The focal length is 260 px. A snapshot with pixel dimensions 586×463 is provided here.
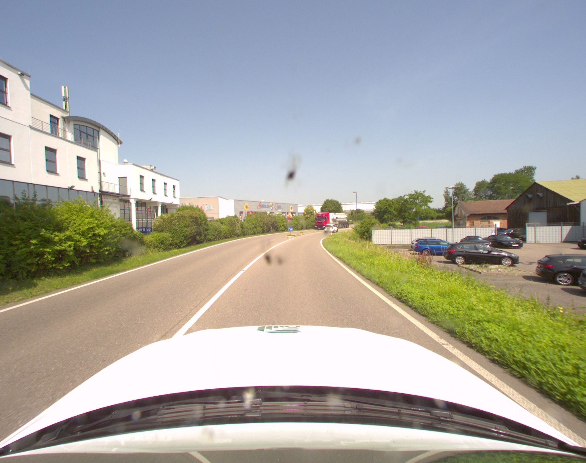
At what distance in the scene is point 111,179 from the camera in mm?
32375

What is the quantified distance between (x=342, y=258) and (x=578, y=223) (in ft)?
130

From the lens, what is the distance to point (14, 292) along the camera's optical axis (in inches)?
218

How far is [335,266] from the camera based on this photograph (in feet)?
33.1

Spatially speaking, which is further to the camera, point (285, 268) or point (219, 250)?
point (219, 250)

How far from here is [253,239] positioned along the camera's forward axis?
1165 inches

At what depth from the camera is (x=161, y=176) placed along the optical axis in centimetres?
4108

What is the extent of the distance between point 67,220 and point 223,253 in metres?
7.63

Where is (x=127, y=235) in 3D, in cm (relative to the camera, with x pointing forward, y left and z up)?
(1136, 751, -20)

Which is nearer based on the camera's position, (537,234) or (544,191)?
(537,234)

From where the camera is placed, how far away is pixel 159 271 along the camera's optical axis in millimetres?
8774

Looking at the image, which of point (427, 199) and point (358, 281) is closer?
point (358, 281)

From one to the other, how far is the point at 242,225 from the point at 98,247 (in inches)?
992

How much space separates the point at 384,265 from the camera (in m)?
8.69

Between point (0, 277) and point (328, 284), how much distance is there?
789 cm

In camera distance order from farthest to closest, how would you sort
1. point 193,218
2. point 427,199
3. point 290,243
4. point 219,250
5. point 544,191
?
point 427,199
point 544,191
point 290,243
point 193,218
point 219,250

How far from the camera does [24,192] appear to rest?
281 inches

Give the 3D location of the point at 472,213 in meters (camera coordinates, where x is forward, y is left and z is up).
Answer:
(56.00, -36.17, 3.73)

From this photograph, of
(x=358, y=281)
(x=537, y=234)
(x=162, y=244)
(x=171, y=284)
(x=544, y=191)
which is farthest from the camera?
(x=544, y=191)

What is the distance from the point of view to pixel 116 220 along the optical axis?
10469 mm

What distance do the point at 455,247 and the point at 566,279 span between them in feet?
22.4

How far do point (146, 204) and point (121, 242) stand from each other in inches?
1333

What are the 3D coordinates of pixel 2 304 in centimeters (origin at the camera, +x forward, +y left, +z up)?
(489, 584, -145)
